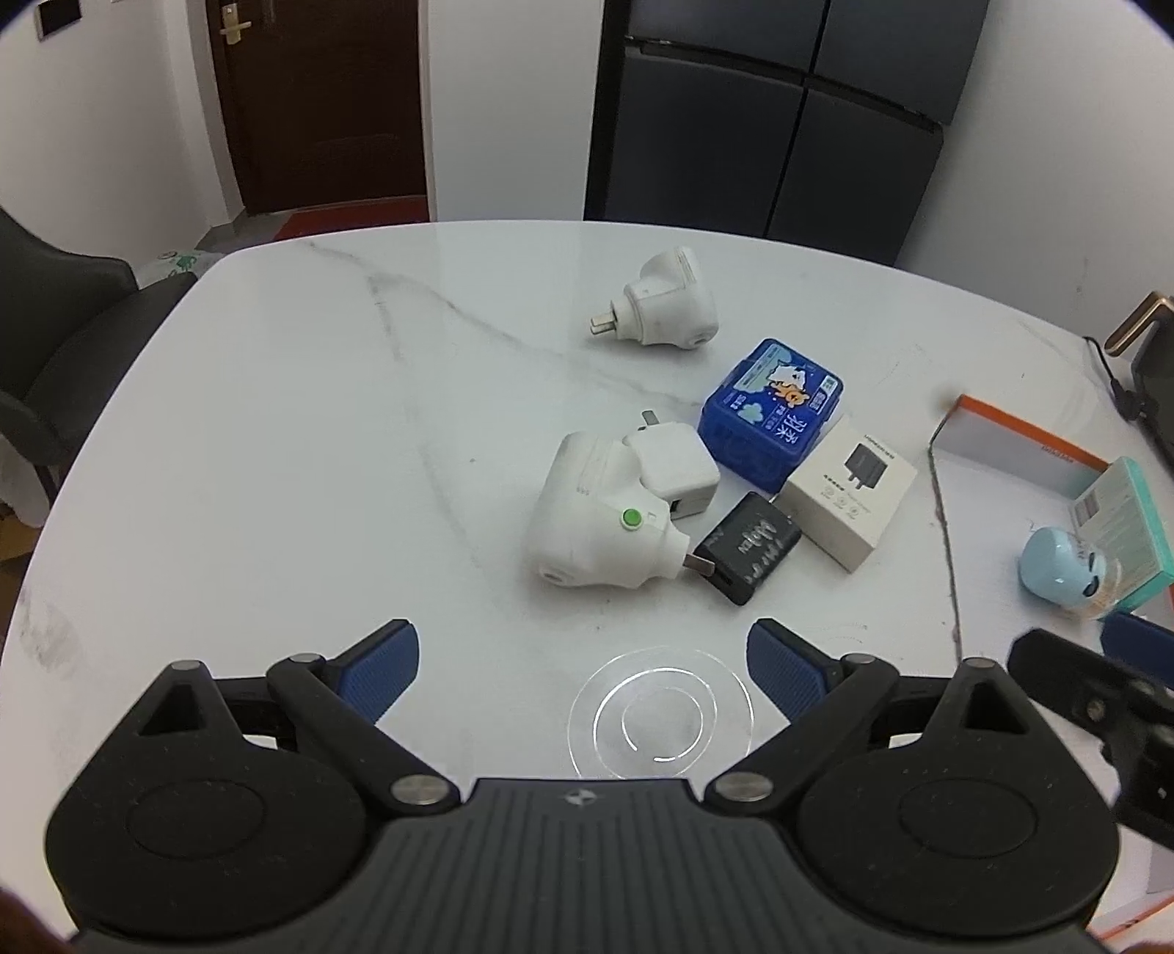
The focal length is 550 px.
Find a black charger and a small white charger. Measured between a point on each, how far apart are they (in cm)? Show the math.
Black charger: pixel (747, 547), depth ≈ 24.5 cm
Small white charger: pixel (672, 470), depth ≈ 25.9 cm
Offset in the image plane ≈ 4.9 cm
Depth offset = 25.9 - 24.5 = 1.4 cm
Straight-line distance = √(offset in the image plane² + depth offset²) = √(4.9² + 1.4²) = 5.1 cm
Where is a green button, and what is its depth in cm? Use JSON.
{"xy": [632, 519], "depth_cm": 22.2}
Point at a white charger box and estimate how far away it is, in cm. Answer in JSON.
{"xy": [852, 492], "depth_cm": 26.3}
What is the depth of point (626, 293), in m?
0.329
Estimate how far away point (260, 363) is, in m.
0.322
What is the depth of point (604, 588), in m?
0.251
